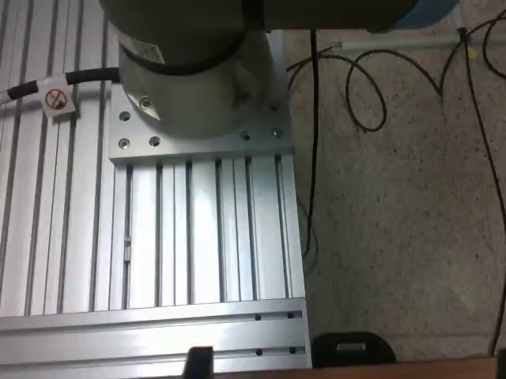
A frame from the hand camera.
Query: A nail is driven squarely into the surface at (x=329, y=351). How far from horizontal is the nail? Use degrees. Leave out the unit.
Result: 77
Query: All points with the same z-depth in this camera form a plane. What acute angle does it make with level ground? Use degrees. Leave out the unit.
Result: 20
